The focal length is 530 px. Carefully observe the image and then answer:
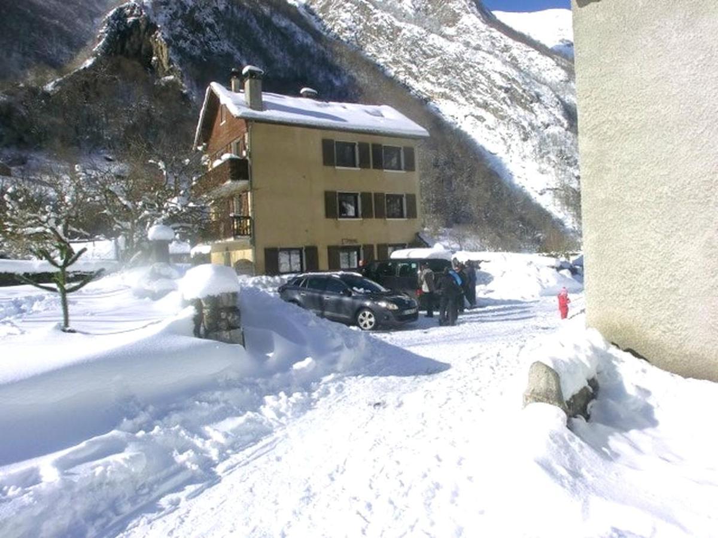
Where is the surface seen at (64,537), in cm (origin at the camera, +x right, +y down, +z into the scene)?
(-201, 183, 361)

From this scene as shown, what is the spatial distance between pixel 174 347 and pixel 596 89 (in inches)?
220

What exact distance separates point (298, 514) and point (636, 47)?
17.3 ft

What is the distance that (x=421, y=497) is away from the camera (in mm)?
3762

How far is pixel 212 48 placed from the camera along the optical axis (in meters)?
56.3

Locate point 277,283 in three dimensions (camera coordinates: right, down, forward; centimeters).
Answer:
(-335, 61, 2189)

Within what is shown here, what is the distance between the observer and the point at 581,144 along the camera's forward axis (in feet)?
19.0

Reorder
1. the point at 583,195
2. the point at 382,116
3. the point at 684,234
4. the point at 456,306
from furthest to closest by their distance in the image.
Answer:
1. the point at 382,116
2. the point at 456,306
3. the point at 583,195
4. the point at 684,234

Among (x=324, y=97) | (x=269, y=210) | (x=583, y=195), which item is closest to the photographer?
(x=583, y=195)

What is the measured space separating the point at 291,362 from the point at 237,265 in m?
18.2

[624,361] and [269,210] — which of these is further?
[269,210]

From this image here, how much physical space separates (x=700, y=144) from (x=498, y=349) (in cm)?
489

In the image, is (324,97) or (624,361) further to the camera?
(324,97)

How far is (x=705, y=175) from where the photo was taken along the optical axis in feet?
15.8

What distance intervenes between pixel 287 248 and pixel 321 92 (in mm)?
44632

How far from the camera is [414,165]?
2942 cm

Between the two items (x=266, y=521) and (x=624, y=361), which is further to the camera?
(x=624, y=361)

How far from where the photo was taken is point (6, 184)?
28188mm

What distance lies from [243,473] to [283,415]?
5.08 ft

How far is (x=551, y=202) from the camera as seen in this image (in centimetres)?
7081

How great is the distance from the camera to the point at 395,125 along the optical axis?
93.4ft

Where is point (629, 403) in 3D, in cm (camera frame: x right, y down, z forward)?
(242, 120, 474)

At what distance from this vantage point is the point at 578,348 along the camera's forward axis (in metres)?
4.98
